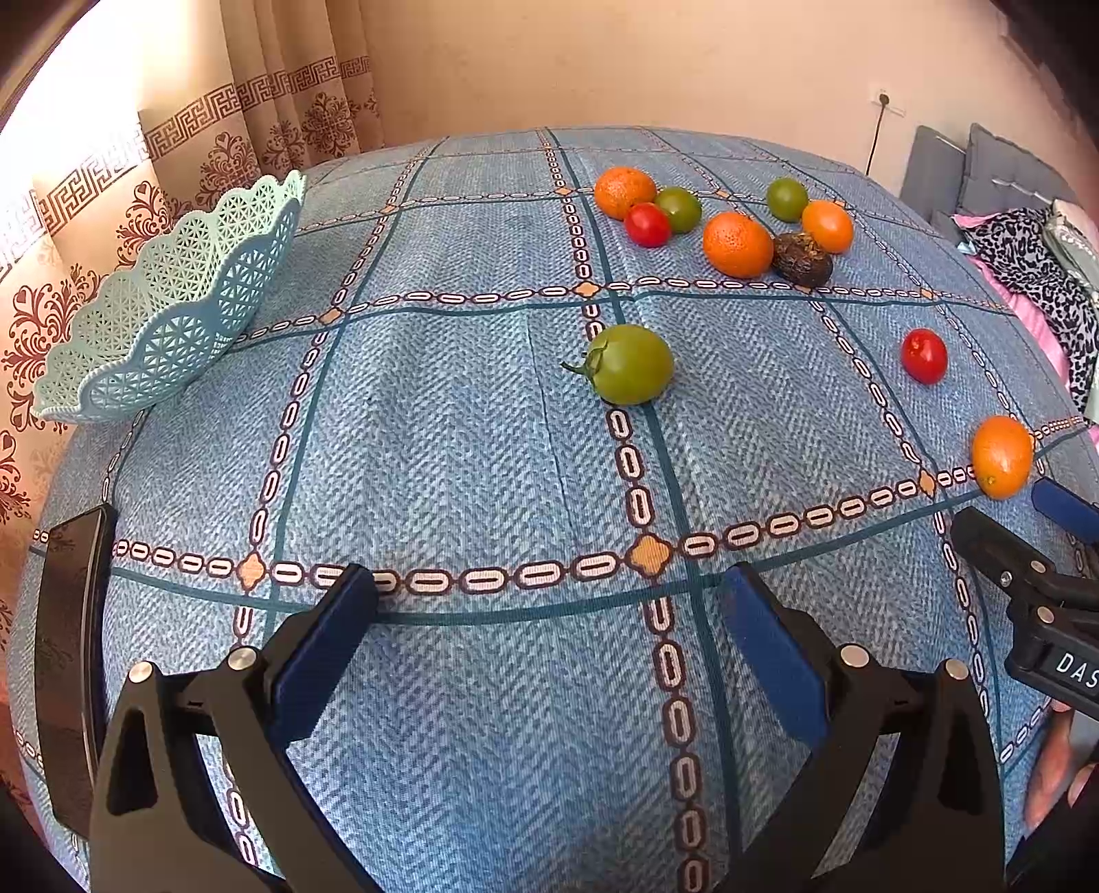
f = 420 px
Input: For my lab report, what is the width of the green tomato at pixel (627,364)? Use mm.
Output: 28 millimeters
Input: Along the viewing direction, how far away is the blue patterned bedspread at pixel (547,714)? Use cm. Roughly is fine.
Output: 9 centimeters
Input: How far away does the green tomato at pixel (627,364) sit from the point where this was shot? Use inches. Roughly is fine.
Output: 5 inches
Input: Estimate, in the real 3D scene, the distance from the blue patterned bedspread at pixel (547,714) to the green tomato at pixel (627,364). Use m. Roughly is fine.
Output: 0.11 meters
